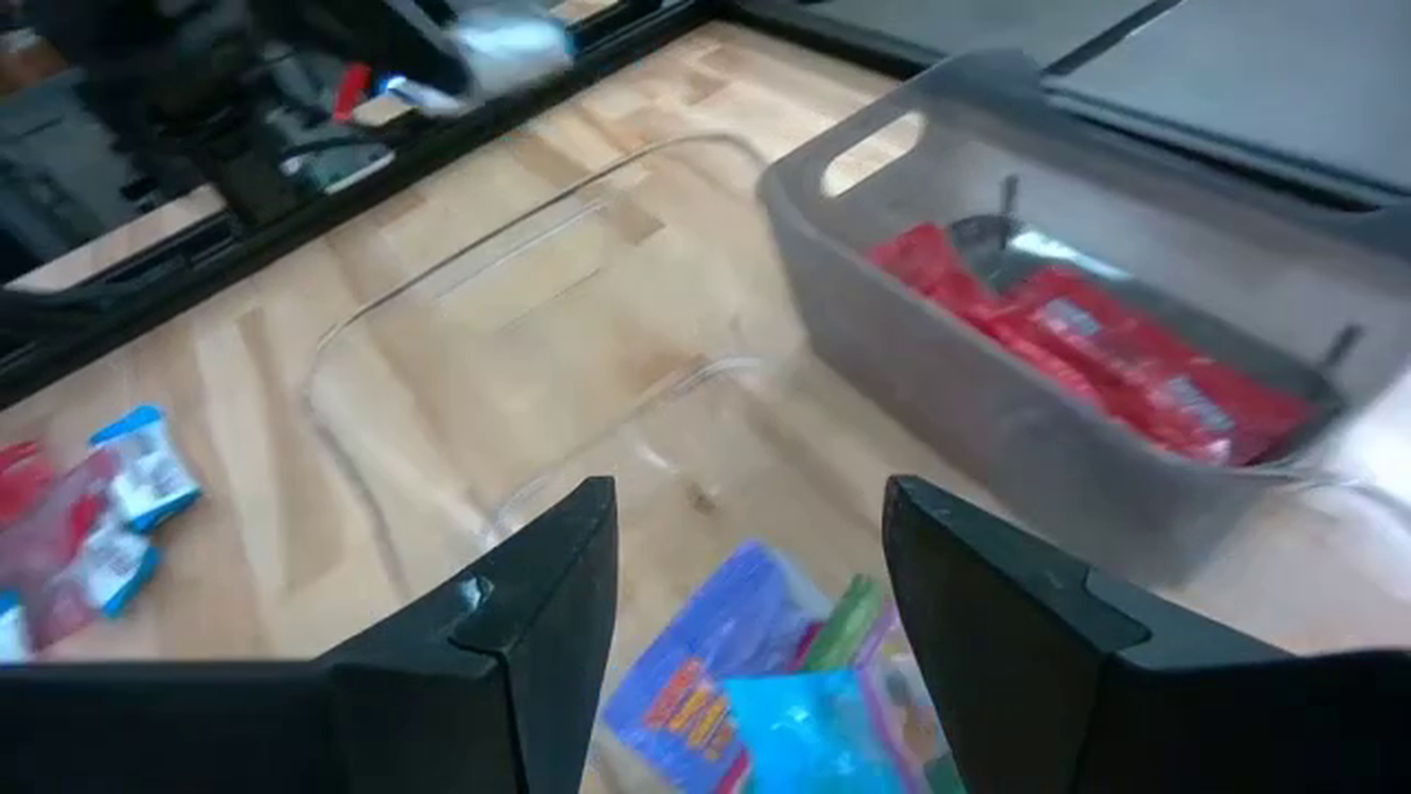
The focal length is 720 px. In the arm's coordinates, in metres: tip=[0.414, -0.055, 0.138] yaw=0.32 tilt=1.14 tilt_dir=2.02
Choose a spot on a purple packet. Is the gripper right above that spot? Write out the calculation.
Purple packet: pixel (733, 636)
Spot straight below the gripper: (850, 741)
Gap right in the picture: about -0.034 m
Gap up in the picture: about 0.040 m
Picture right, in the arm's axes = (cos(yaw), sin(yaw)) = (cos(0.32), sin(0.32)) = (0.949, 0.315)
Picture up, in the arm's axes = (-sin(yaw), cos(yaw)) = (-0.315, 0.949)
Move = gap right * picture right + gap up * picture up = -0.034 * (0.949, 0.315) + 0.040 * (-0.315, 0.949) = (-0.045, 0.027) m
New position = tip + move = (0.414, -0.055) + (-0.045, 0.027) = (0.369, -0.028) m
Distance to move = sqrt((-0.045)^2 + 0.027^2) = 0.052 m
Lined up (within 0.02 m)? 0.052 >= 0.02, so no
